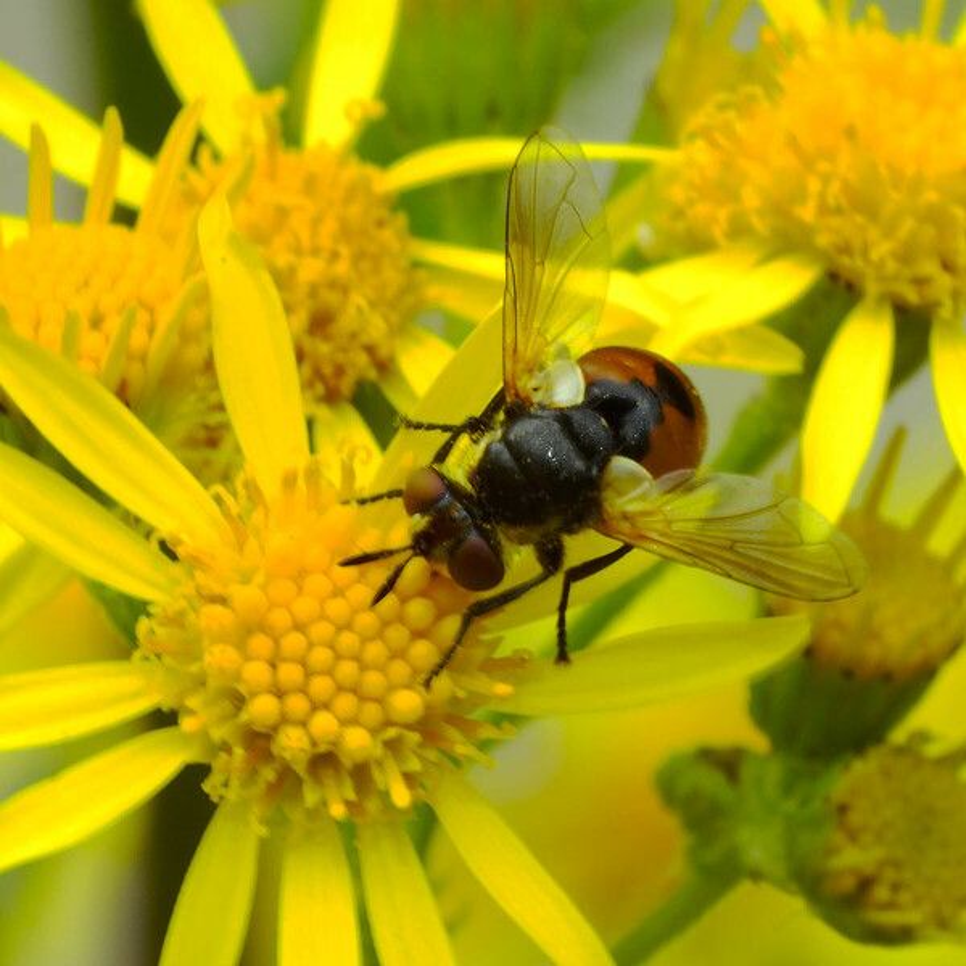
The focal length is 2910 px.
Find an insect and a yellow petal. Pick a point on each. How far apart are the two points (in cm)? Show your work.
Insect: pixel (593, 440), depth ≈ 6.1 cm
Yellow petal: pixel (657, 667), depth ≈ 5.9 cm
Difference in the image plane ≈ 0.5 cm
Depth difference = 6.1 - 5.9 = 0.2 cm
Straight-line distance = √(difference in the image plane² + depth difference²) = √(0.5² + 0.2²) = 0.5 cm
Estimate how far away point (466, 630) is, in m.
0.058
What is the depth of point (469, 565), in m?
0.058
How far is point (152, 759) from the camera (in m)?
0.058
